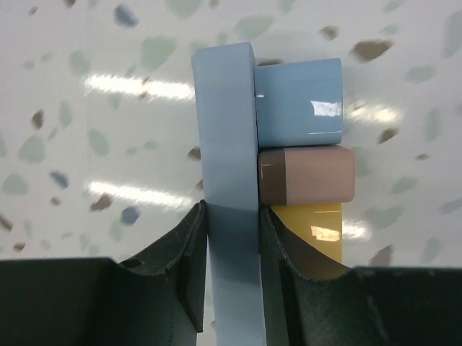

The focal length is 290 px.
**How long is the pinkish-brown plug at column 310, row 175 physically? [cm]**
About 4.4 centimeters.

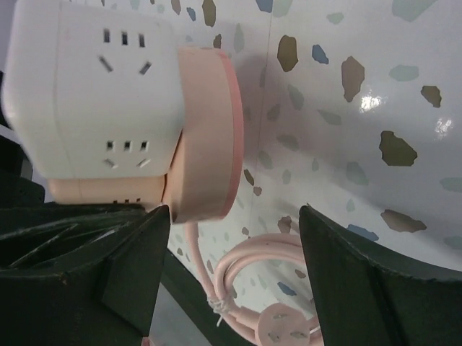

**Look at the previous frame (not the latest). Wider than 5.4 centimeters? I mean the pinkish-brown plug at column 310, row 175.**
No.

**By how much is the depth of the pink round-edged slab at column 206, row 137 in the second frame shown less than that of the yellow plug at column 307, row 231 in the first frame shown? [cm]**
2.2 centimeters.

